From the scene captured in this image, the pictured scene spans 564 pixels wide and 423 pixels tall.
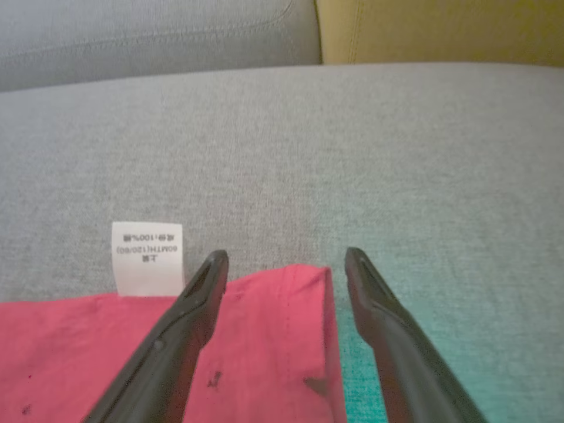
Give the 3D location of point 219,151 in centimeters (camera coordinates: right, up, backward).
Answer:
(-3.6, 3.5, -17.2)

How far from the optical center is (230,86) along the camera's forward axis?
0.22 metres

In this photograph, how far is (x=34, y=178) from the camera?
167 mm

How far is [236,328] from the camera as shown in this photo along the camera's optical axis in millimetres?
110

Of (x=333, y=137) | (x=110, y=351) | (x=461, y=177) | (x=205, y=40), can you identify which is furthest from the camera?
(x=205, y=40)

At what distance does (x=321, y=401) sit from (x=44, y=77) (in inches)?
18.79

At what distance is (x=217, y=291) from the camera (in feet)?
0.30

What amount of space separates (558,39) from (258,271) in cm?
39.4

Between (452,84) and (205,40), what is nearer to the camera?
(452,84)

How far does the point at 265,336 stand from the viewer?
0.348ft

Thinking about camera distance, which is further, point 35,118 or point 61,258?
point 35,118

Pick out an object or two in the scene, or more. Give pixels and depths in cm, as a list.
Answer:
- cushion [493,177]: 15.4 cm

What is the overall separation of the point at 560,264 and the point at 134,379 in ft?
0.56

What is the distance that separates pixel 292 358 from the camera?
0.10m

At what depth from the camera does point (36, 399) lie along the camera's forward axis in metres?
0.10

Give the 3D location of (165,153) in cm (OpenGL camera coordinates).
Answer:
(-6.9, 3.4, -17.4)

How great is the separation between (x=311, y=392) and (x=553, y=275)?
118mm

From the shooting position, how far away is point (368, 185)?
0.15 meters
